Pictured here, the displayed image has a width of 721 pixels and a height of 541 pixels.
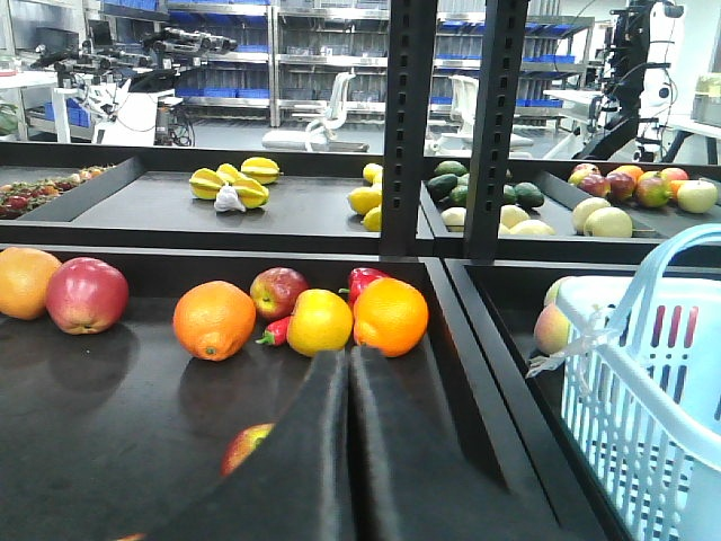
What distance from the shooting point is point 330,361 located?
0.352 feet

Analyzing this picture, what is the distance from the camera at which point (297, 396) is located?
95mm

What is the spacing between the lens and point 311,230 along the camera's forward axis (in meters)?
1.144

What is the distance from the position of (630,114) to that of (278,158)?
1.594 m

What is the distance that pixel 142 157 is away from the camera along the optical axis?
5.155 ft

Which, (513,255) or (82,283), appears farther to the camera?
(513,255)

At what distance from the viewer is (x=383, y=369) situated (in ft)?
0.355

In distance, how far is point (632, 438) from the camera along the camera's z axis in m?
0.421

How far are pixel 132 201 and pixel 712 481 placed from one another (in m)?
1.231

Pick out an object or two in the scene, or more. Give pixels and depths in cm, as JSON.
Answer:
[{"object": "basket", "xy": [665, 373], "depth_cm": 57.8}]

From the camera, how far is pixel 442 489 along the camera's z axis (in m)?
0.067

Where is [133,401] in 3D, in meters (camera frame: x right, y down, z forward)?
(-0.223, 0.161, 0.588)

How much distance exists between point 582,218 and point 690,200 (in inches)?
16.49

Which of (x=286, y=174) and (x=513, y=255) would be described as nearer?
(x=513, y=255)

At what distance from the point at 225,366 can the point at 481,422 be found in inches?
12.45

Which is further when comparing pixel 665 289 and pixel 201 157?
pixel 201 157

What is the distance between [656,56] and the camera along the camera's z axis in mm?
2159

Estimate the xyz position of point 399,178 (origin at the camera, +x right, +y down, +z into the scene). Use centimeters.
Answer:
(7.6, -9.9, 79.8)
